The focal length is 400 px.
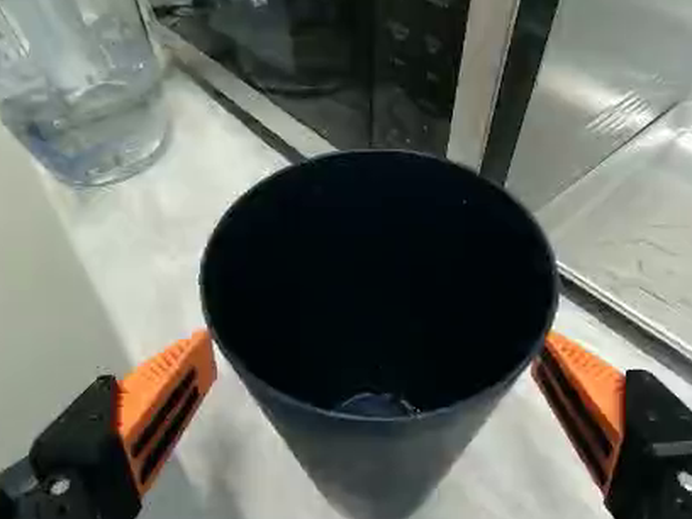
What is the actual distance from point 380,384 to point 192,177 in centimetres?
28.3

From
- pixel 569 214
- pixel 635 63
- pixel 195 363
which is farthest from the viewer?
pixel 569 214

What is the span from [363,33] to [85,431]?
0.219 meters

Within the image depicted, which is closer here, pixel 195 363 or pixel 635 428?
pixel 635 428

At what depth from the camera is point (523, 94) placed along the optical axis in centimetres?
18.0

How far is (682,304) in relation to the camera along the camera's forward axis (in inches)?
10.33

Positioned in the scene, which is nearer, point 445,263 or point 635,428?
point 635,428

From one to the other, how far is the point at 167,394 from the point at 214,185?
279 millimetres

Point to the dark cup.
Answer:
[379,452]

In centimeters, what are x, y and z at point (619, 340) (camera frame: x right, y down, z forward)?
(17.8, 5.3, 25.4)

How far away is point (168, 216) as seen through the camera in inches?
14.35

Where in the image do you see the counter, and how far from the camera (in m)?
(160, 245), 0.342 m

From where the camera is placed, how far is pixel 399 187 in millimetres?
140

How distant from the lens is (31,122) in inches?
12.66

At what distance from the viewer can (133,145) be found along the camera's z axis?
0.387 meters

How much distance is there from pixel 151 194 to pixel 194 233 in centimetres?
7.3

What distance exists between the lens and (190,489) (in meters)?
0.219

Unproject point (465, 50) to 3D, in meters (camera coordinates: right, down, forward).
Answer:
(0.052, -0.092, 0.171)

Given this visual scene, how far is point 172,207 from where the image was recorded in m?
0.371
